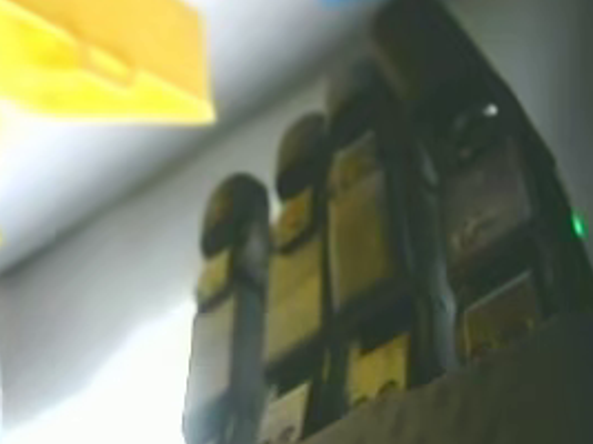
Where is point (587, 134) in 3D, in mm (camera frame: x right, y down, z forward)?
(143, -42, 376)

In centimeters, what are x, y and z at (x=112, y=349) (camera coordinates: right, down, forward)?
(-12.2, 8.4, 46.3)

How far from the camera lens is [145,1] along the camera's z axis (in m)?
0.23

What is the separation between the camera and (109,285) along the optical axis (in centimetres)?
47.0

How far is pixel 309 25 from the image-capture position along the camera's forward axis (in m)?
0.38

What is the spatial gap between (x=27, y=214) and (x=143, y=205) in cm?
7.2

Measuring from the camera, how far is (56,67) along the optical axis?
0.786ft

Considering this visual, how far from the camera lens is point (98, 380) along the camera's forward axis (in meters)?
0.47

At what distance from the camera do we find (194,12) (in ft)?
0.85

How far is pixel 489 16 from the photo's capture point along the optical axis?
39.4cm

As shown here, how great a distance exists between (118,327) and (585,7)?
322mm

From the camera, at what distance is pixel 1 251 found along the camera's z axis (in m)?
0.47

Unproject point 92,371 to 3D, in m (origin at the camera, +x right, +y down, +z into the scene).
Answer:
(-0.137, 0.101, 0.468)

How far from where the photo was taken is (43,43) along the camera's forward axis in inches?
9.51
